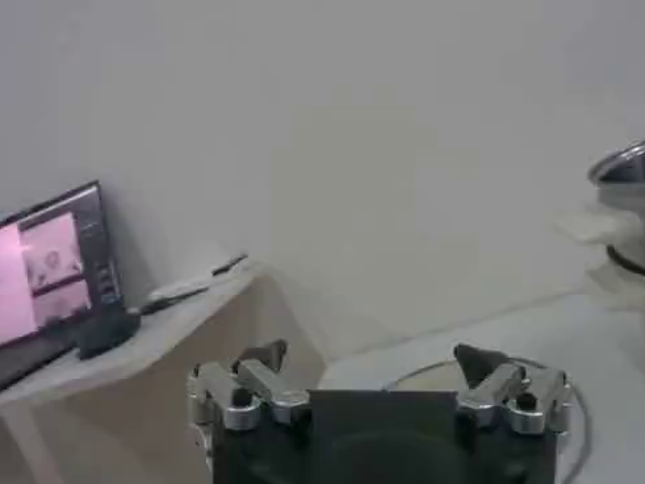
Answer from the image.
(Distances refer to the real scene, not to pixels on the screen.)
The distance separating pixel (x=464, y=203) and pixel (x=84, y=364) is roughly 57 cm.
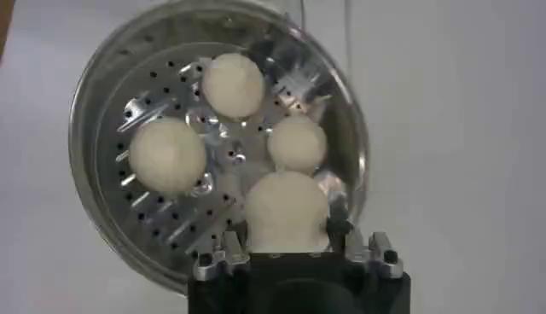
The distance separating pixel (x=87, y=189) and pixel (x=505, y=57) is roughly 68 cm.
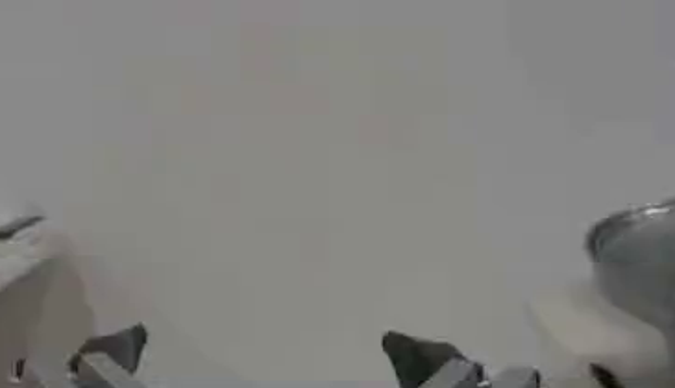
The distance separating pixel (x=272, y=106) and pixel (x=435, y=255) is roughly 24 cm.
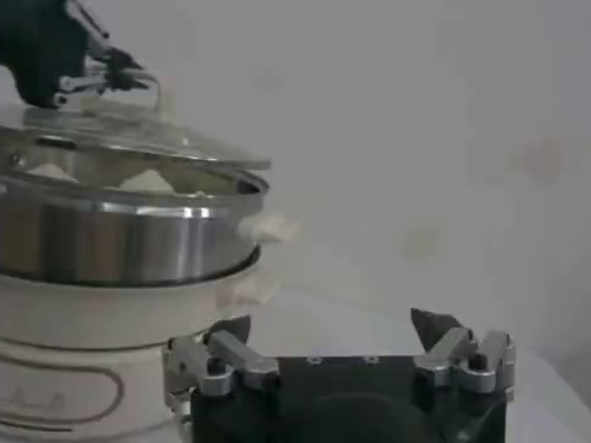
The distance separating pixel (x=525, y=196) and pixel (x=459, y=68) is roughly 24 cm.
